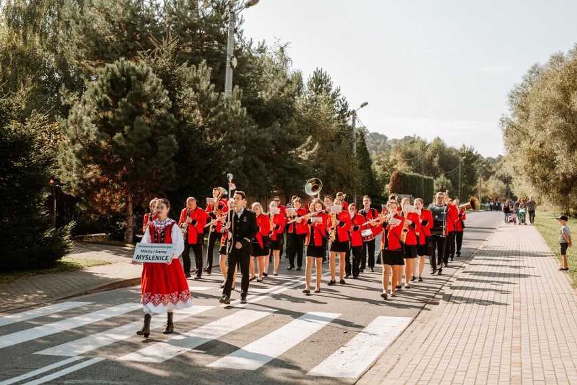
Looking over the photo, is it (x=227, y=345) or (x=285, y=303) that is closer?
(x=227, y=345)

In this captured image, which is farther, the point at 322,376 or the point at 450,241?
the point at 450,241

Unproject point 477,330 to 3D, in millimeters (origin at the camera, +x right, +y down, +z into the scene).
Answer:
(2688, 1961, 8495)

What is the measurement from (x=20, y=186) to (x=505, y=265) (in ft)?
44.1

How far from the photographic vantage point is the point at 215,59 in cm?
2986

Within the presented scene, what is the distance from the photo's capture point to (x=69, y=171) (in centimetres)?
2019

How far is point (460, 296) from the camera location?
11.9 meters

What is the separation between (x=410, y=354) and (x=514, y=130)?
5106 cm

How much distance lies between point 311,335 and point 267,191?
66.8 feet

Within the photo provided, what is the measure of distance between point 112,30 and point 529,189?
32.6 meters

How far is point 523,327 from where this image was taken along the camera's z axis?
8598mm

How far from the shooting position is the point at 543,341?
764cm

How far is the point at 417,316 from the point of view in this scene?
391 inches

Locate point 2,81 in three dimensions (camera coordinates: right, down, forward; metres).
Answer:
(-14.70, -5.68, 30.62)

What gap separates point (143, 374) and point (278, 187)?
2607 centimetres

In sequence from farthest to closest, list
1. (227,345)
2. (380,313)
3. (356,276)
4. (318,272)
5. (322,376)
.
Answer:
(356,276) > (318,272) > (380,313) > (227,345) > (322,376)

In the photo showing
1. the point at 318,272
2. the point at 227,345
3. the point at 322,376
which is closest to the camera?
the point at 322,376

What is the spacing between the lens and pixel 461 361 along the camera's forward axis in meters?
6.76

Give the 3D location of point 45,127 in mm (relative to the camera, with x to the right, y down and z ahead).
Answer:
(-7301, -1951, 17898)

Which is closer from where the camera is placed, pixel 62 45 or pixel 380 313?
pixel 380 313

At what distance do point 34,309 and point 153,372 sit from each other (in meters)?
4.83

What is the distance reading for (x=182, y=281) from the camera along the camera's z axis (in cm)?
838

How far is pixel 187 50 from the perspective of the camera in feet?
96.5
